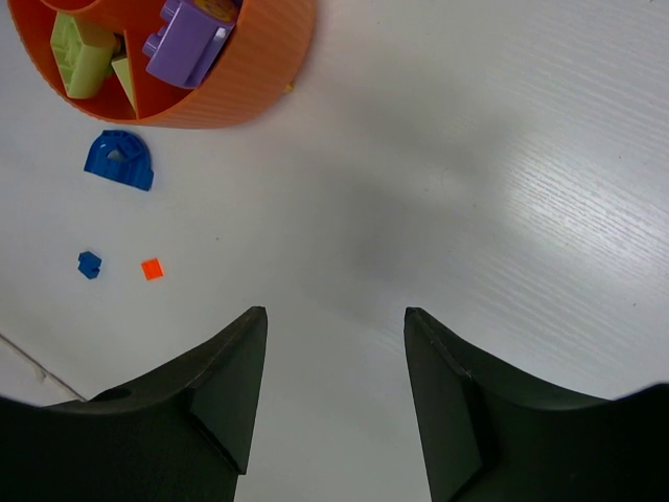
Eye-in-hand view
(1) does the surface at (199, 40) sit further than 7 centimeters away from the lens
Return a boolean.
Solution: True
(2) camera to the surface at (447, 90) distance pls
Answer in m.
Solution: About 0.242 meters
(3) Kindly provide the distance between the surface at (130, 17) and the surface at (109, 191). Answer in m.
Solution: About 0.190 meters
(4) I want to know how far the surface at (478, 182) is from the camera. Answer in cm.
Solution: About 24.8 centimeters
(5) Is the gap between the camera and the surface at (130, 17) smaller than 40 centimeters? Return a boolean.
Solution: True
